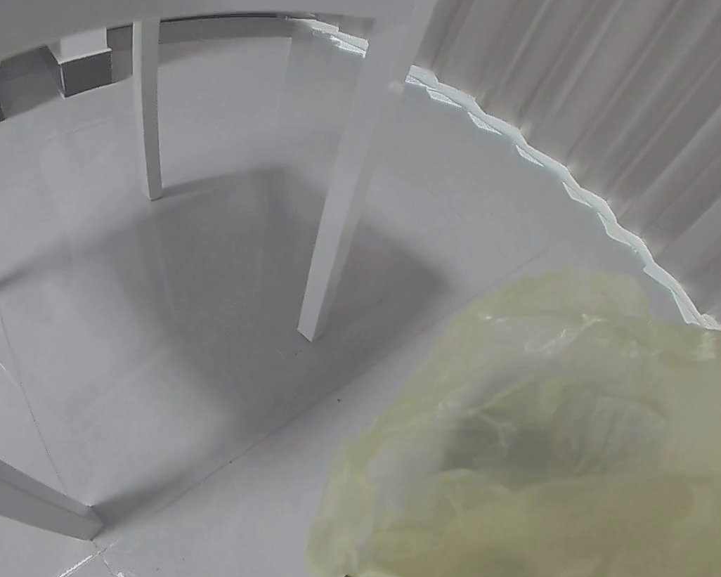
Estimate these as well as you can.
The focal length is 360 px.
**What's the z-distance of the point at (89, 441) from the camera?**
Estimated at 302 mm.

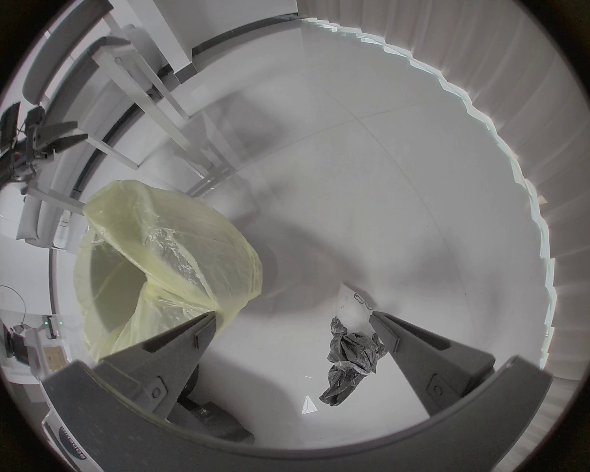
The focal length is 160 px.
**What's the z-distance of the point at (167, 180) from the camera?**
Estimated at 451 mm.

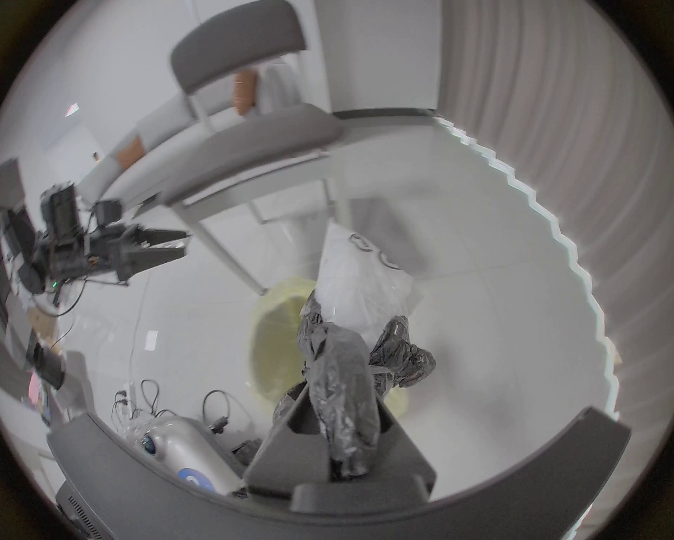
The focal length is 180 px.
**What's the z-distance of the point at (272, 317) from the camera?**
Estimated at 329 mm.

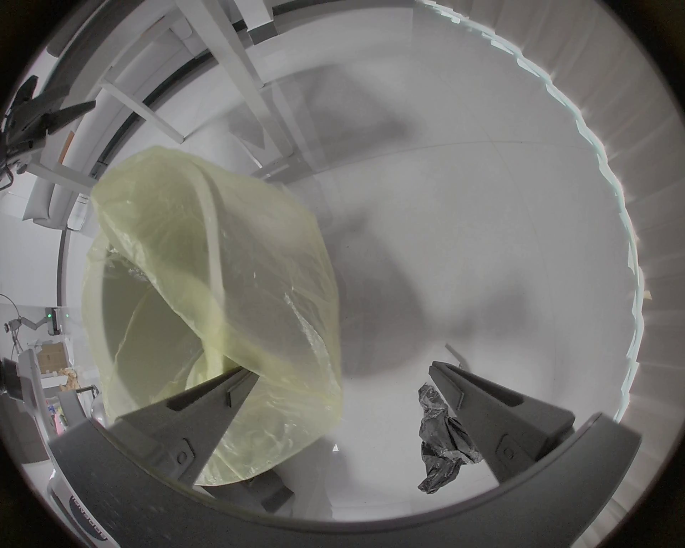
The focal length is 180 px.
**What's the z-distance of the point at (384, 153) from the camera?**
Estimated at 323 mm.

